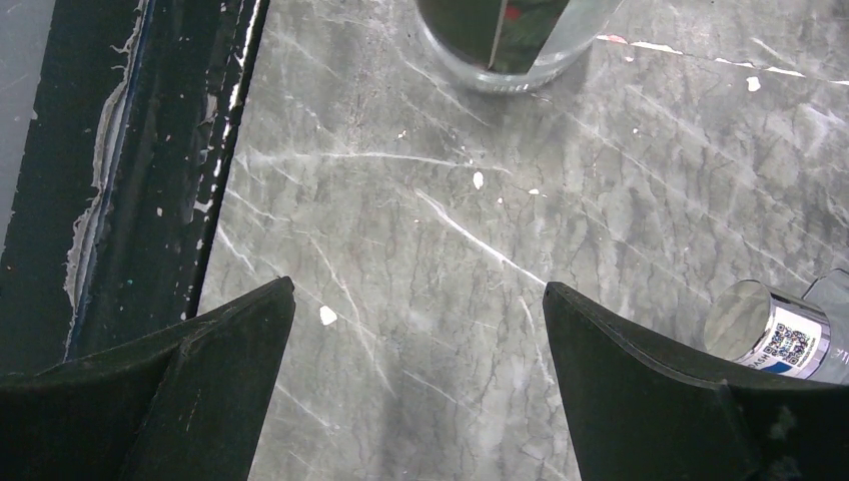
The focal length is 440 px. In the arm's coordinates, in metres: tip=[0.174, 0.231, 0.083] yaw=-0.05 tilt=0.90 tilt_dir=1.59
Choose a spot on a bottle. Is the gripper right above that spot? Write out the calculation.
Bottle: at (505, 44)
Going straight down, the gripper lands at: (435, 278)
Gap right in the image: about 0.032 m
Gap up in the image: about 0.096 m
Image right, in the arm's axes = (cos(yaw), sin(yaw)) = (cos(-0.05), sin(-0.05)) = (0.999, -0.050)
Image up, in the arm's axes = (-sin(yaw), cos(yaw)) = (0.050, 0.999)
Move = gap right * image right + gap up * image up = 0.032 * (0.999, -0.050) + 0.096 * (0.050, 0.999) = (0.037, 0.094) m
Goal = tip + move = (0.174, 0.231) + (0.037, 0.094) = (0.211, 0.325) m
Length of the move = sqrt(0.037^2 + 0.094^2) = 0.101 m
Lined up (within 0.02 m)? 0.101 >= 0.02, so no
